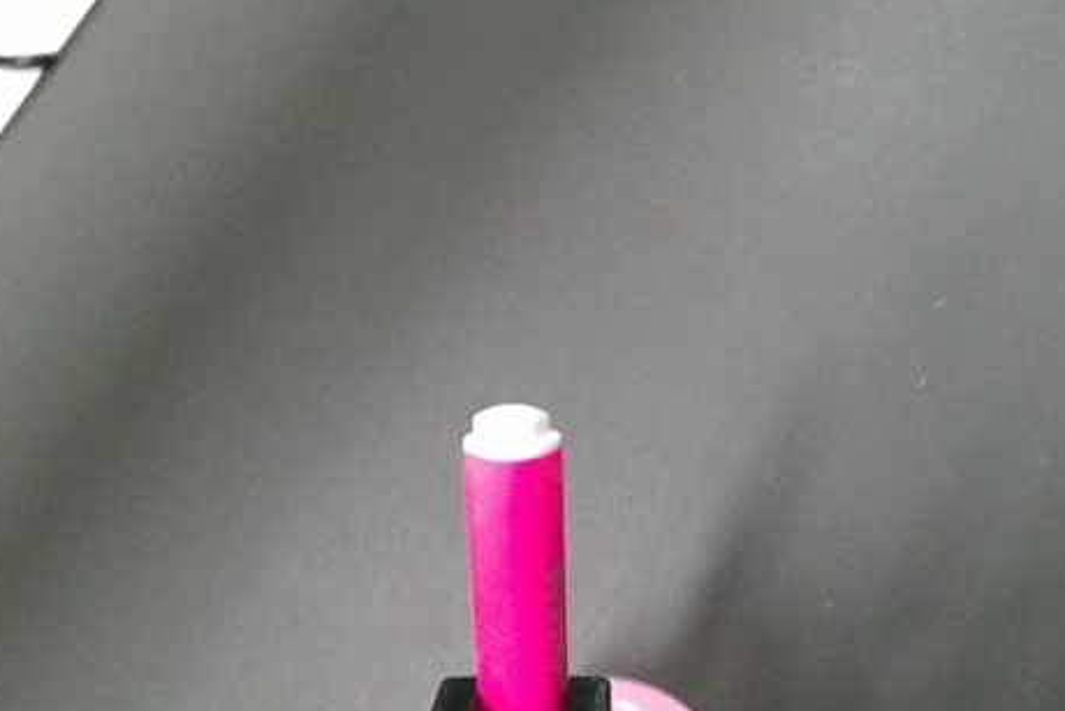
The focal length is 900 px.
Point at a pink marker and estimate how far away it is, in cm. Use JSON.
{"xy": [512, 450], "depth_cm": 13.1}
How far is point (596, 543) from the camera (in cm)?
29.3
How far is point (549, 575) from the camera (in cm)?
13.8
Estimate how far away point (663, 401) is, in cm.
30.0
